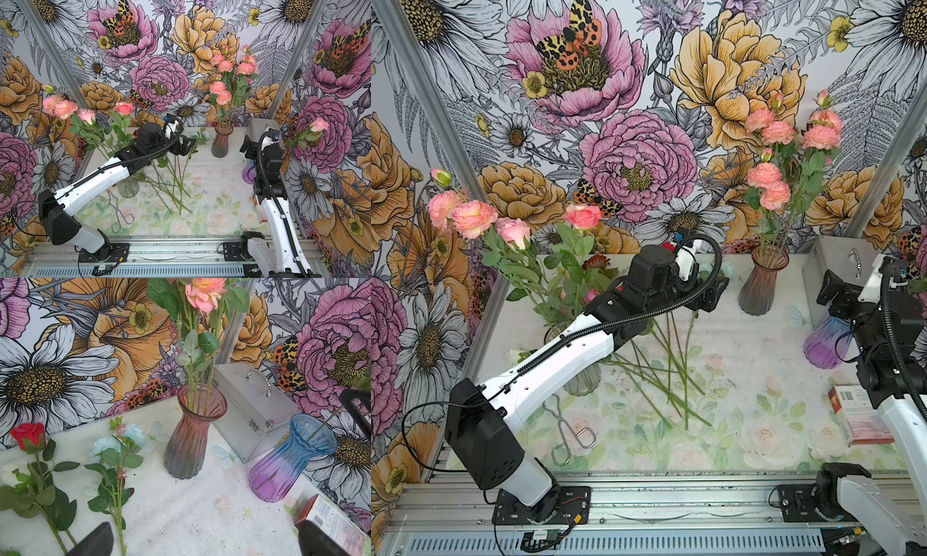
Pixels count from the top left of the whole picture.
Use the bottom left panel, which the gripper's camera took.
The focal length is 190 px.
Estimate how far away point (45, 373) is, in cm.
39.0
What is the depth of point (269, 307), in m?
0.594
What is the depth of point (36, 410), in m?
0.423
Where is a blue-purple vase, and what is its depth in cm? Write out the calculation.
Location: (292, 461)
Endpoints: (262, 499), (322, 422)
Size in the image = √((322 − 262)² + (499 − 422)²) = 98 px
Real size ≈ 22.9 cm
Depth = focal length × real size / size in the image = 190 × 22.9 / 98 = 44.4 cm
